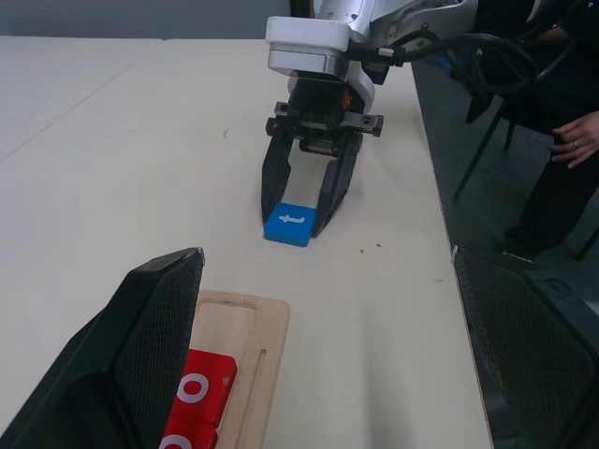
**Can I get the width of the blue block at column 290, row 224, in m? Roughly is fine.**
0.03 m.

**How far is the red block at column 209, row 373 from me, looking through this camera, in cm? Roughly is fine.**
17 cm.

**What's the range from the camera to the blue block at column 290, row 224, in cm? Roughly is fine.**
25 cm.

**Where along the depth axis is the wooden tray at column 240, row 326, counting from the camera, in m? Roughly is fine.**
0.20 m.

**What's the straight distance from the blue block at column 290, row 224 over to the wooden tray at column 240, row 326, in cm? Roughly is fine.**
8 cm.

